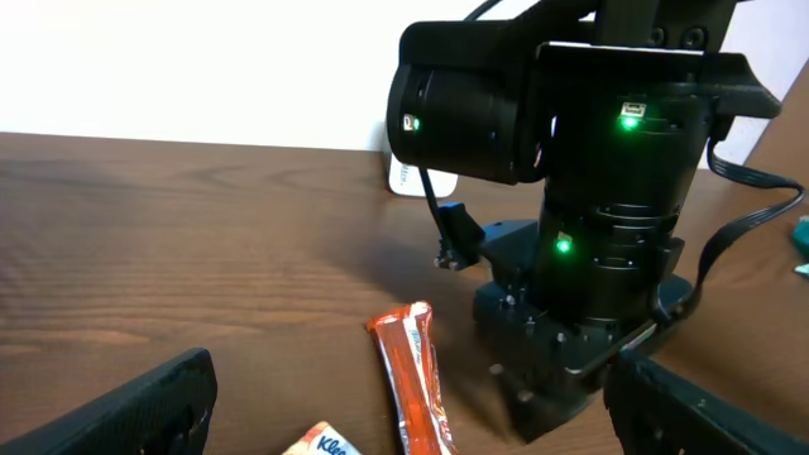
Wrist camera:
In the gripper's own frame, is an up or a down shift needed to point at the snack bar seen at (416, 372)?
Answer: down
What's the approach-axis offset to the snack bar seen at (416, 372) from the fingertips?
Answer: 13.6 cm
